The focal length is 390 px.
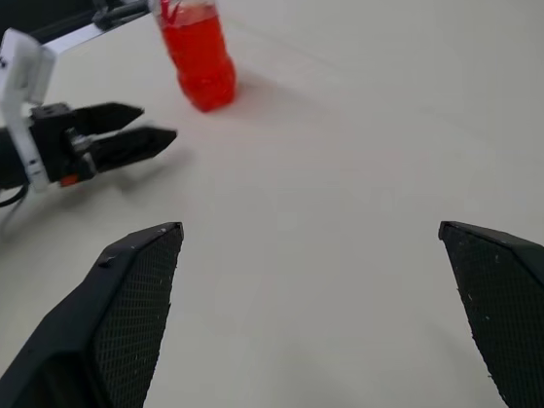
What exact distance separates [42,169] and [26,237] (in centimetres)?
7.8

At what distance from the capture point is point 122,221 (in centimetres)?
33.7

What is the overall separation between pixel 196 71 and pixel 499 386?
373mm

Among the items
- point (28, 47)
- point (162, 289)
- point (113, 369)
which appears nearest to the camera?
point (113, 369)

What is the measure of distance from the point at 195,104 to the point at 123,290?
1.236ft

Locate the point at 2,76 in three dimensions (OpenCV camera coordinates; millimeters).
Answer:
(-209, -99, 291)

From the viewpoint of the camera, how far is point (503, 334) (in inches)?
3.00

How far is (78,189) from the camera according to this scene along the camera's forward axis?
37.4cm

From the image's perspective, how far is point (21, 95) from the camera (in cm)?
29.8

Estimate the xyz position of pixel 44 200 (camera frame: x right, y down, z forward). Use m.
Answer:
(-0.224, -0.004, 0.374)

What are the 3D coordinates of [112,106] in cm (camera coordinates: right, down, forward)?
(-15.4, -9.4, 36.5)

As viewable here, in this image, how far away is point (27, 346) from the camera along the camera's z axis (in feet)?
0.190

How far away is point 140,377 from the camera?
0.241ft

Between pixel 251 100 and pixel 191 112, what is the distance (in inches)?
2.80

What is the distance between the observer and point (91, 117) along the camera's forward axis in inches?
13.86

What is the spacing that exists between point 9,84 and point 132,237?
280 mm

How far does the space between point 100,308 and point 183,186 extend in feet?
0.976

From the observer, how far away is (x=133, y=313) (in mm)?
71

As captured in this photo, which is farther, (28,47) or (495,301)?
(28,47)

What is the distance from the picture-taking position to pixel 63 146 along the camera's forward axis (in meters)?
0.315

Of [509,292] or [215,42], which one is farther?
[215,42]

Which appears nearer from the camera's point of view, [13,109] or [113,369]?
[113,369]

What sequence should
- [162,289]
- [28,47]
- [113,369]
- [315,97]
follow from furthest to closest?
1. [315,97]
2. [28,47]
3. [162,289]
4. [113,369]
